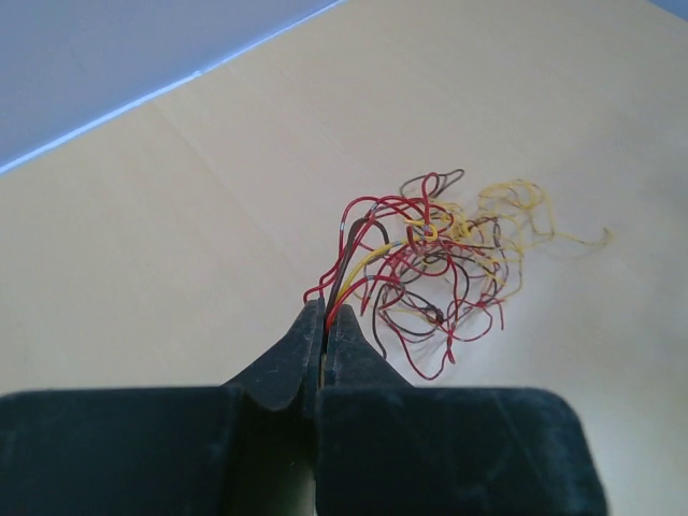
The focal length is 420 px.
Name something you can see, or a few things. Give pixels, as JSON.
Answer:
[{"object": "cables", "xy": [434, 273]}]

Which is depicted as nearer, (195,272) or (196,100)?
(195,272)

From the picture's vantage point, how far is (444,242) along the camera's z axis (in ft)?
1.252

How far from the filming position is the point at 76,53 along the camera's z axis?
39.8 cm

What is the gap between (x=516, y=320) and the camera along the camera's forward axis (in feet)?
1.160

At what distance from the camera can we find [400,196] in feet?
1.343

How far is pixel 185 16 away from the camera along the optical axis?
44.1 cm

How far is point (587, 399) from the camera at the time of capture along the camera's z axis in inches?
12.77

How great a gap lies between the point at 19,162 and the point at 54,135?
0.043 metres

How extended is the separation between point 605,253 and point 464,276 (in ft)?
0.444

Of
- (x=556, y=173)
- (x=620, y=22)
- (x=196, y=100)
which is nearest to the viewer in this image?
(x=556, y=173)

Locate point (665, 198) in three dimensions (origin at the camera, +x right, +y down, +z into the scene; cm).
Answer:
(31.5, -6.5, 41.0)

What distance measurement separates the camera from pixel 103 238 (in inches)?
15.24

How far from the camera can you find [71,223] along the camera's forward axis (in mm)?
395

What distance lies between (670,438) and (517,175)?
0.255 metres

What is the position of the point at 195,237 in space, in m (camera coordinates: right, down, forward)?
(-0.141, -0.025, 0.388)

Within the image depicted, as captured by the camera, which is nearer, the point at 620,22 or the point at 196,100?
the point at 196,100

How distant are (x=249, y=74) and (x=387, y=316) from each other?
329 millimetres
